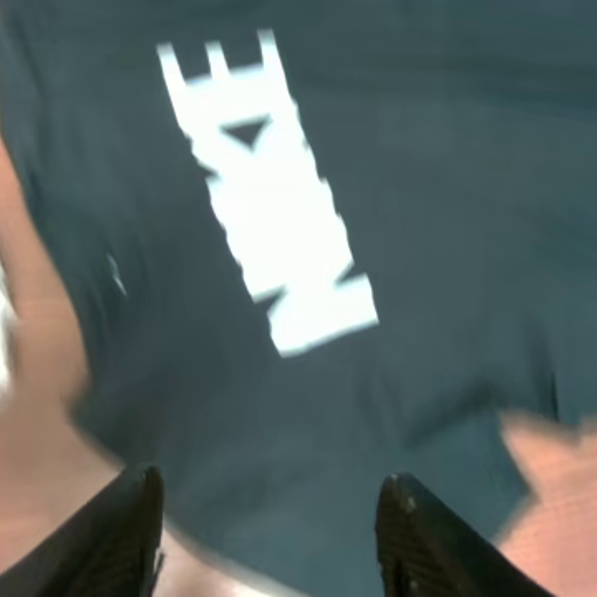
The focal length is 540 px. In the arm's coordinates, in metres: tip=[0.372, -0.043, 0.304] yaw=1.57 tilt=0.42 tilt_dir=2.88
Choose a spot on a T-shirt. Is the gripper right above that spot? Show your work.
T-shirt: pixel (490, 216)
Where the gripper would land: (223, 323)
Error right in the image ≈ 0.208 m
Error up in the image ≈ 0.086 m
Image right, in the arm's axes = (cos(yaw), sin(yaw)) = (cos(1.57), sin(1.57)) = (0.001, 1.000)
Image up, in the arm's axes = (-sin(yaw), cos(yaw)) = (-1.000, 0.001)
Move = error right · image right + error up · image up = 0.208 · (0.001, 1.000) + 0.086 · (-1.000, 0.001) = (-0.086, 0.208) m
Goal = tip + move = (0.372, -0.043) + (-0.086, 0.208) = (0.286, 0.165) m
Distance to move = √((-0.086)² + 0.208²) = 0.225 m
Lined up (within 0.02 m)? 0.225 ≥ 0.02, so no
